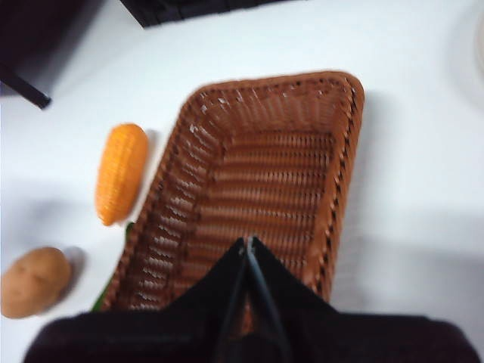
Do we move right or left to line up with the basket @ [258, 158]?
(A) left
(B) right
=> B
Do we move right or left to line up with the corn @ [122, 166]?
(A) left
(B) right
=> A
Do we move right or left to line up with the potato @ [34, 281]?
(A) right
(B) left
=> B
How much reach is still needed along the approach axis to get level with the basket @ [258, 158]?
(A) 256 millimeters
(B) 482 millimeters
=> A
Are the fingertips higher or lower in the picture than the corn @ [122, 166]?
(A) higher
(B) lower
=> B
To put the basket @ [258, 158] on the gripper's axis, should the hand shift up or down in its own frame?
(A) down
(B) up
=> A
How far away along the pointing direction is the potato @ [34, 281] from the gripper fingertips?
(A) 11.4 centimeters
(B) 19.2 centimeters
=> B
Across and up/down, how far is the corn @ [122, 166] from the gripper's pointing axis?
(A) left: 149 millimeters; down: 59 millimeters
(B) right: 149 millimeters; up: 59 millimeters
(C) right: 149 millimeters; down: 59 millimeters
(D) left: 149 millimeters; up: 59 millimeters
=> A
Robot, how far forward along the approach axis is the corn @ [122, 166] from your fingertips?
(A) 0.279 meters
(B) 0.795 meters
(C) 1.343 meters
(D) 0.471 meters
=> A
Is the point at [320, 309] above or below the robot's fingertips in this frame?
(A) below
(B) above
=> A
